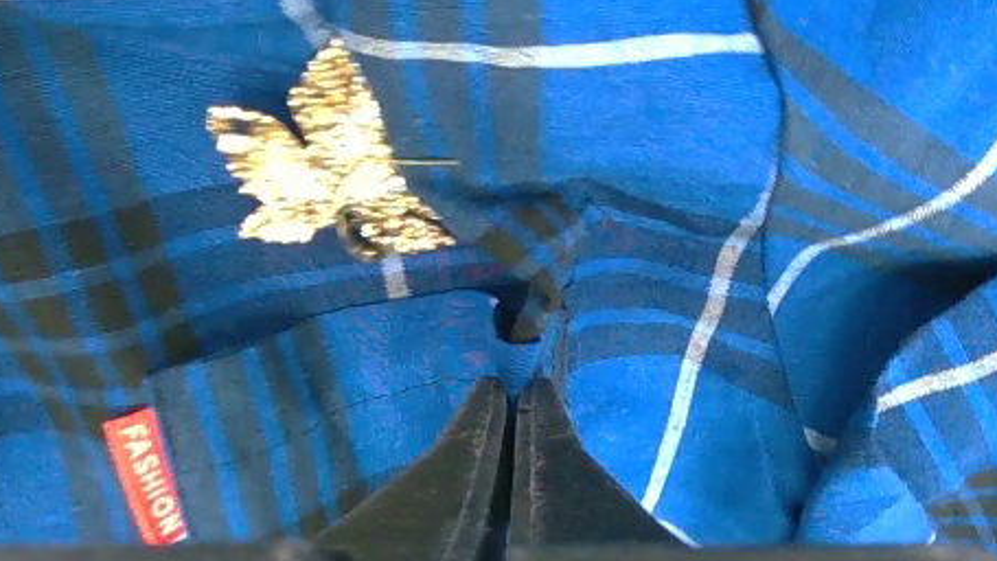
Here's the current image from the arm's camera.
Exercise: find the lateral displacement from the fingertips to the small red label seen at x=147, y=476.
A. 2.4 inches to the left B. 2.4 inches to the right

A. 2.4 inches to the left

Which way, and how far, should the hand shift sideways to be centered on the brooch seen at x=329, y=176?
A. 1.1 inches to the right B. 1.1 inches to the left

B. 1.1 inches to the left

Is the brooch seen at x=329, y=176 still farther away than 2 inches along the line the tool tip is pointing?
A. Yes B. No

B. No

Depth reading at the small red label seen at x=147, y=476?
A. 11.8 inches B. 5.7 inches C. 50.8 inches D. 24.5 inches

B. 5.7 inches

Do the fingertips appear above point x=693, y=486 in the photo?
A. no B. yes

B. yes

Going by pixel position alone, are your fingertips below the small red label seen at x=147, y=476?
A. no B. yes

A. no

